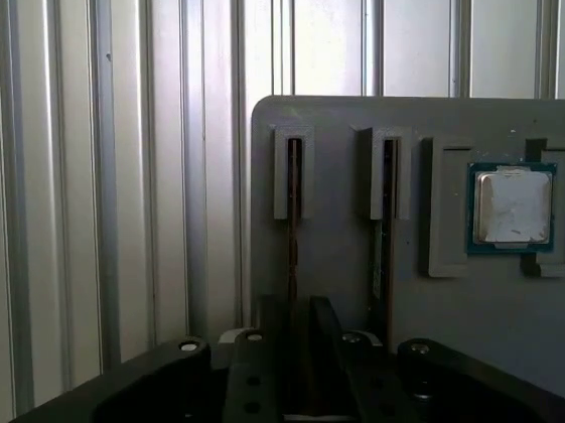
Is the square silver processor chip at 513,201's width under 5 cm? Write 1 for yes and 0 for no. 1
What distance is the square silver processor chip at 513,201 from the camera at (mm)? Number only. 159
